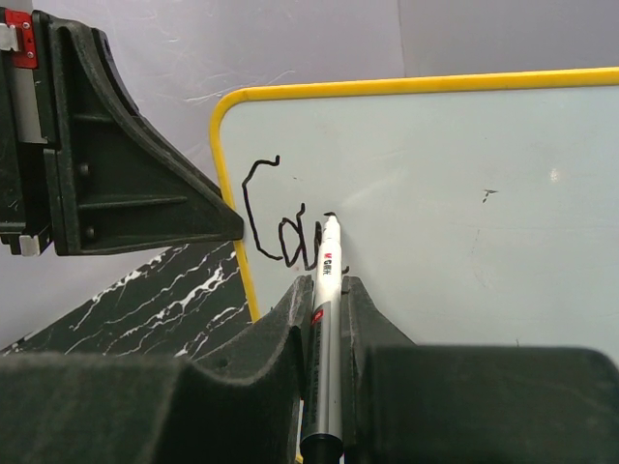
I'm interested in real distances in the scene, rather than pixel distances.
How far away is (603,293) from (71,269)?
0.582 metres

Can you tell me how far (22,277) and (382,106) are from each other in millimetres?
526

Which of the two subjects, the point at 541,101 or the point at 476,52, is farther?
the point at 476,52

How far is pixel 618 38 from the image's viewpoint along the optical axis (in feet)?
1.372

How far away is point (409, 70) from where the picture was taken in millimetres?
715

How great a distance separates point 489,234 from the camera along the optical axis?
0.185 meters

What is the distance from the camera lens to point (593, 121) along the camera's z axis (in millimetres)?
149

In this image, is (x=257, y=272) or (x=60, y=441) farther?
(x=257, y=272)

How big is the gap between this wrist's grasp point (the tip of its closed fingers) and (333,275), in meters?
0.007

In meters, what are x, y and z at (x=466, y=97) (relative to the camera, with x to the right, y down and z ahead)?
(0.064, -0.055, 0.164)

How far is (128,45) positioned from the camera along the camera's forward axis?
47.5 centimetres

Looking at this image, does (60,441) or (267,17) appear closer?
(60,441)

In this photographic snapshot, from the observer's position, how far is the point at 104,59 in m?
0.205

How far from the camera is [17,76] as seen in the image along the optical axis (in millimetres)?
170

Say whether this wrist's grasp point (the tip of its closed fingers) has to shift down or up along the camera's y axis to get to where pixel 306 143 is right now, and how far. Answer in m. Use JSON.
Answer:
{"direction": "up", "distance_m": 0.062}

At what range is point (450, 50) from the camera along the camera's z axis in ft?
2.031

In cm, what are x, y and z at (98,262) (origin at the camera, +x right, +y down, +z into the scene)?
(-27.5, 4.0, 57.6)

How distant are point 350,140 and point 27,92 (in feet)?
0.428

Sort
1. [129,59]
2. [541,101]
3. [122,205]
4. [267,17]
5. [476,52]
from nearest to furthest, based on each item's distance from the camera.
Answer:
[541,101] < [122,205] < [129,59] < [267,17] < [476,52]

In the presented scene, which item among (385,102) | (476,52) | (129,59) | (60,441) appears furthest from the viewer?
(476,52)

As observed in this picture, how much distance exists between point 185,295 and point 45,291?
19.4cm

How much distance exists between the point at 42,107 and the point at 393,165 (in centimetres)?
14.6

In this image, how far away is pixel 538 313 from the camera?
0.192 m

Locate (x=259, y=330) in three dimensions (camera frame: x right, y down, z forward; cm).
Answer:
(-1.1, 2.2, 9.4)

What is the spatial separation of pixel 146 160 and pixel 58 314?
0.440 m

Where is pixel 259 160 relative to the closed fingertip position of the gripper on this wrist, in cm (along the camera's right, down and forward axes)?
(-3.2, -5.5, 6.8)

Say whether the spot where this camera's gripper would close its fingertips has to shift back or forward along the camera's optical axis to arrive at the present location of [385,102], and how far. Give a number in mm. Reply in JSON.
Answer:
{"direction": "forward", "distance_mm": 30}
